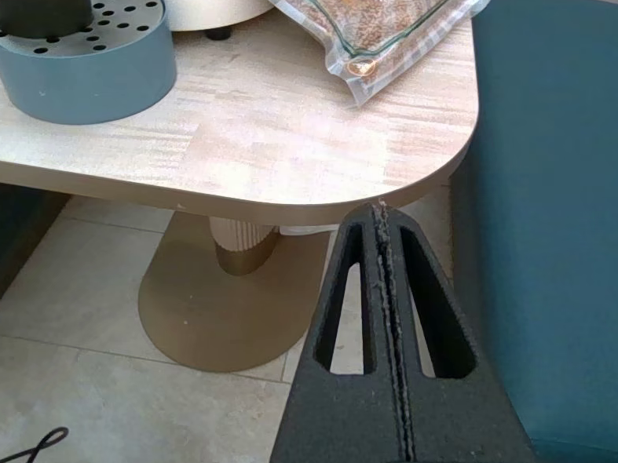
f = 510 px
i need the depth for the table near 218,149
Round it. approximately 34 centimeters
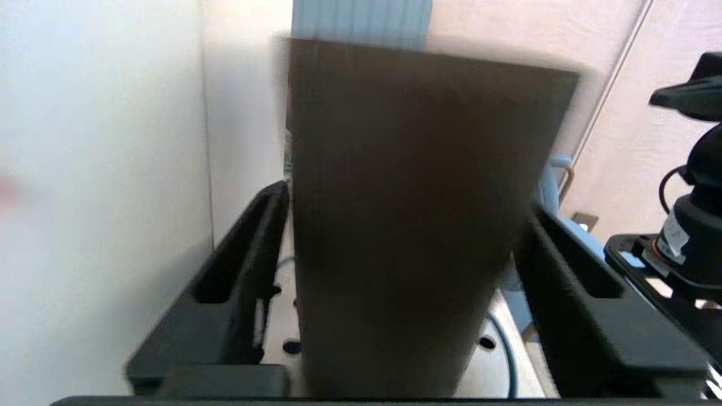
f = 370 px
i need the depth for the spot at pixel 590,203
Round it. approximately 129 centimeters
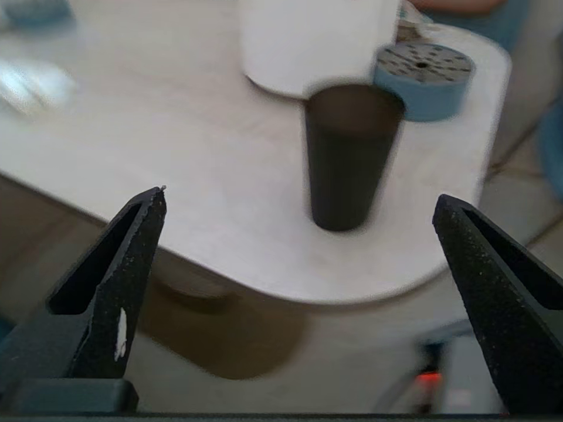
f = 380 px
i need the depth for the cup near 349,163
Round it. approximately 29 centimeters
